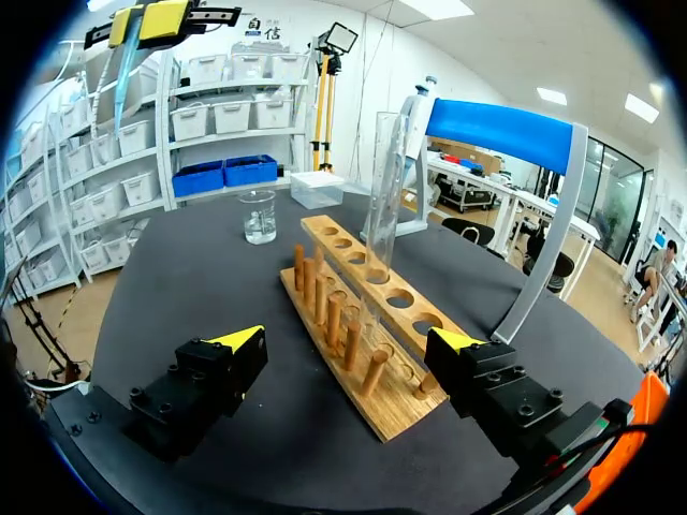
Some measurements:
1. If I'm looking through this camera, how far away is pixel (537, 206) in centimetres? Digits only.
116.0
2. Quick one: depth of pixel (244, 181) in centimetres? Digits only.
152.1
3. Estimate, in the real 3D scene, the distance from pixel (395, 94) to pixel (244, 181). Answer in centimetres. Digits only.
221.4
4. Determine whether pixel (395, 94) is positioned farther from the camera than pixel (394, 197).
Yes.
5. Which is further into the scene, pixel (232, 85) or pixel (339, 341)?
pixel (232, 85)
